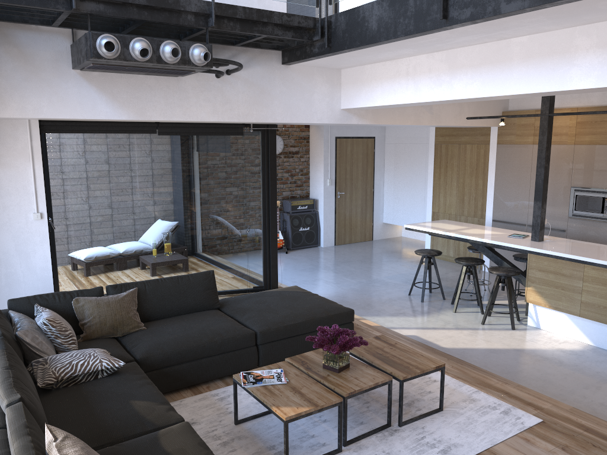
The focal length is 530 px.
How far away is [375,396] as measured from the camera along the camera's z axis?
386 centimetres

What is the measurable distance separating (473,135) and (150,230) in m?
5.18

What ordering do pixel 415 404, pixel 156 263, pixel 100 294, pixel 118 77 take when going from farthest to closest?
pixel 156 263, pixel 118 77, pixel 100 294, pixel 415 404

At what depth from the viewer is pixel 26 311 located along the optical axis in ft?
12.9

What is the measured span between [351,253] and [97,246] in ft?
16.1

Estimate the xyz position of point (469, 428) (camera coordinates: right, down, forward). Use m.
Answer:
(1.09, 1.26, 3.43)

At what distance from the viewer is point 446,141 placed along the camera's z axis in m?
8.75

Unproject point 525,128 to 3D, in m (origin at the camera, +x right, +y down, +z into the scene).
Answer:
(3.18, -1.53, 7.53)

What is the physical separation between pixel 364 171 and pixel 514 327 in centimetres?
541

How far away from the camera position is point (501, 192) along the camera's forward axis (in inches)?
314

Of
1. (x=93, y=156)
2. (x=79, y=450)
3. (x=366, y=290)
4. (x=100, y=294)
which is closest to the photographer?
(x=79, y=450)

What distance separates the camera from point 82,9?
3899mm

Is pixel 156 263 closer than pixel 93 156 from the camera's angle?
No

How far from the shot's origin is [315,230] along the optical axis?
1022 cm

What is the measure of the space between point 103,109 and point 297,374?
9.80 ft

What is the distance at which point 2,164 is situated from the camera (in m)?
4.69

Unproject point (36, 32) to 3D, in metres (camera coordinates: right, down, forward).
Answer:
(-2.21, -1.68, 4.35)

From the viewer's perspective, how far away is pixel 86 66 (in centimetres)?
436

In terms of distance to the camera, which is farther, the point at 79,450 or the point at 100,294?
the point at 100,294

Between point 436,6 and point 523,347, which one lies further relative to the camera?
point 523,347

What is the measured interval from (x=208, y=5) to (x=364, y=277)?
475 cm

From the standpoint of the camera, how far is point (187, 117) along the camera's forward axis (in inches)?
203

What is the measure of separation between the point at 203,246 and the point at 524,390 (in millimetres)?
3816
